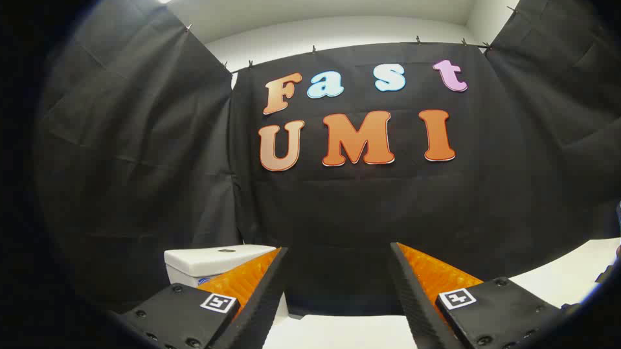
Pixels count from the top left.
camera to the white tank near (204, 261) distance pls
40 cm
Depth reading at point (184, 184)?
105 cm
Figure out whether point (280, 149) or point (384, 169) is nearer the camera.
point (384, 169)
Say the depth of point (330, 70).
126 cm
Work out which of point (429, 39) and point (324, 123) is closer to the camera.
point (324, 123)
